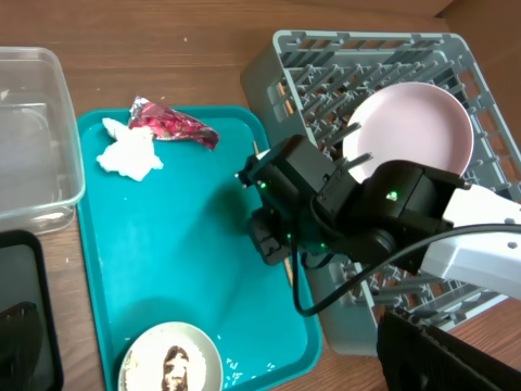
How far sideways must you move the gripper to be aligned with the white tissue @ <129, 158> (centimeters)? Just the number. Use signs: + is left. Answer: 10.9
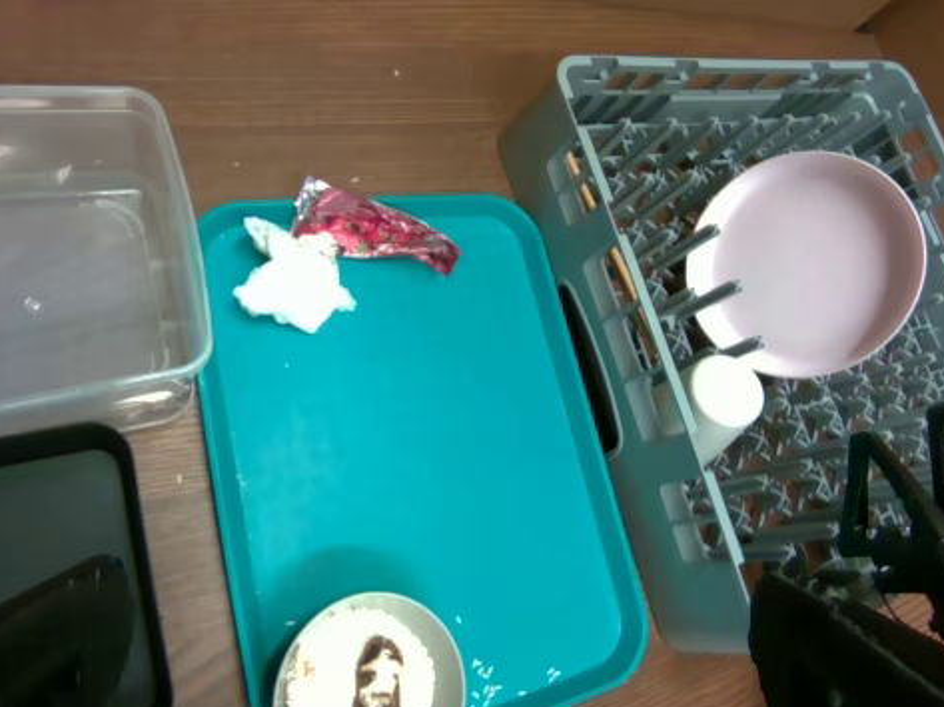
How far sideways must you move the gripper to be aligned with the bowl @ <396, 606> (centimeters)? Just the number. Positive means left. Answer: 3.3
